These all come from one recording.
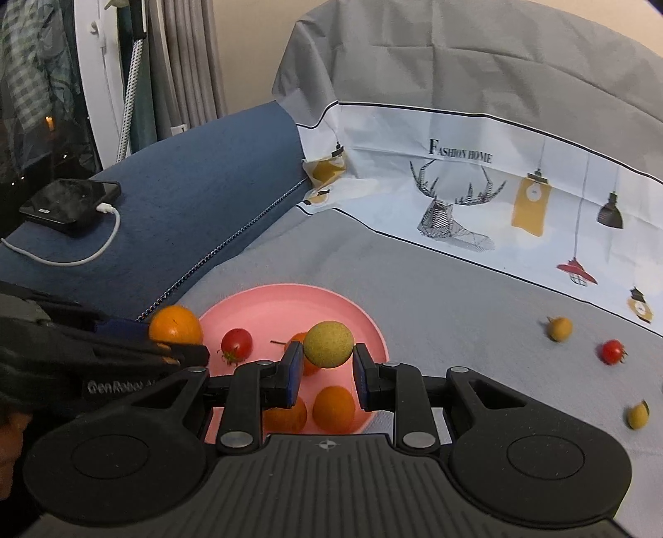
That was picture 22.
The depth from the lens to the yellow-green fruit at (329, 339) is 143 millimetres.
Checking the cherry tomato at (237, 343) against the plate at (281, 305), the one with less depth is the cherry tomato.
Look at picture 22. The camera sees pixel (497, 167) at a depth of 455 millimetres.
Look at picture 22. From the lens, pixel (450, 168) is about 504 millimetres away.
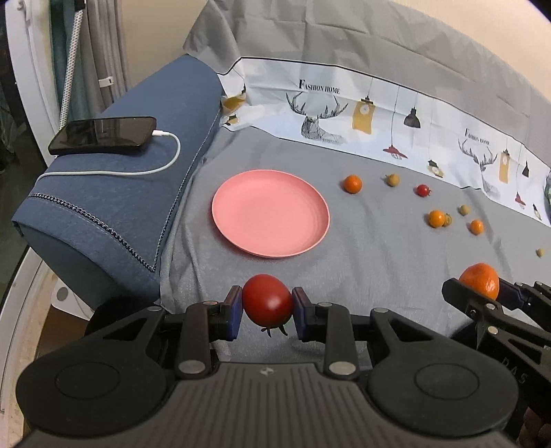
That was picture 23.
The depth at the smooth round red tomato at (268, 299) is 129 millimetres.
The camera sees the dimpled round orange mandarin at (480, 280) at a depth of 139 millimetres.
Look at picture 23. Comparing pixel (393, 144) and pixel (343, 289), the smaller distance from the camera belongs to pixel (343, 289).
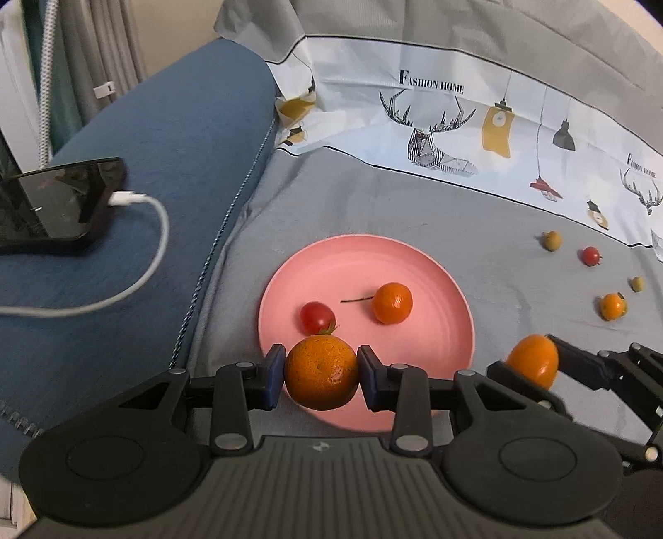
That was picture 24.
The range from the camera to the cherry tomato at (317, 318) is 267 millimetres.
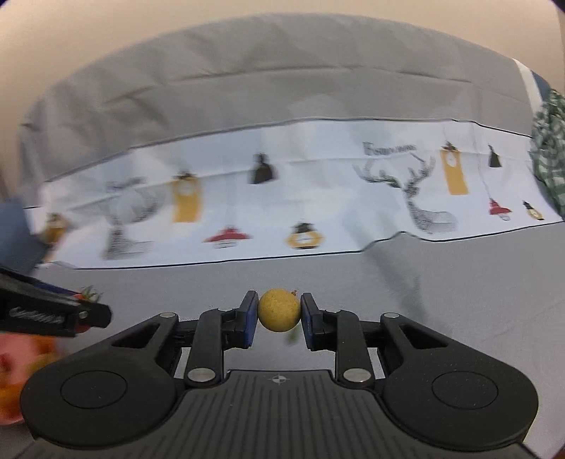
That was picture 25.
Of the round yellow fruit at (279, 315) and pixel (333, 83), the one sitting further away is pixel (333, 83).
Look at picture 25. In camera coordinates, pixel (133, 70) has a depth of 442 millimetres.
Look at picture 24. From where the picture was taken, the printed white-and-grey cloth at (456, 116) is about 479 millimetres away.
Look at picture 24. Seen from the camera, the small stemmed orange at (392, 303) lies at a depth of 270 millimetres.
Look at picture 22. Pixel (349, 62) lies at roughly 482 millimetres from the camera.
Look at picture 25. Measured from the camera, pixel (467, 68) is 488 millimetres away.
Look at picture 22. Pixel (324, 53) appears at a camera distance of 492 millimetres.
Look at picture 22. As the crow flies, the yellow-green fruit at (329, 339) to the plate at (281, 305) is 204 millimetres.
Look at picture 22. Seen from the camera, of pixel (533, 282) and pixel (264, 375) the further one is pixel (533, 282).
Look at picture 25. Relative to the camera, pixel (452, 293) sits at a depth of 303 millimetres.
